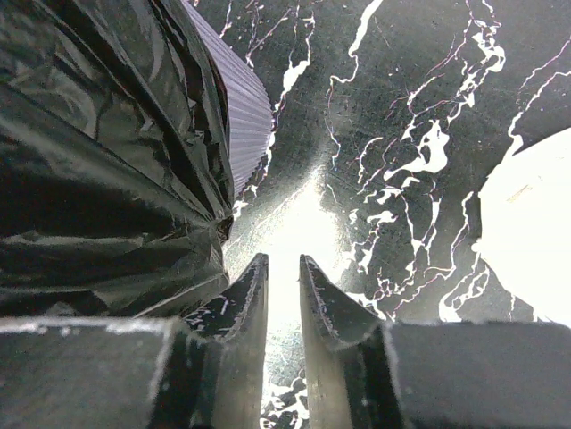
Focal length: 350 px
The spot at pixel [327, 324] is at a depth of 0.075 meters.
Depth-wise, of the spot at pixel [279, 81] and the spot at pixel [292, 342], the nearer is the spot at pixel [279, 81].
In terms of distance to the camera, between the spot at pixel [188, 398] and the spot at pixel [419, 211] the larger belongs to the spot at pixel [419, 211].
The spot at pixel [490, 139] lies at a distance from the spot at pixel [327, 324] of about 0.251 meters.
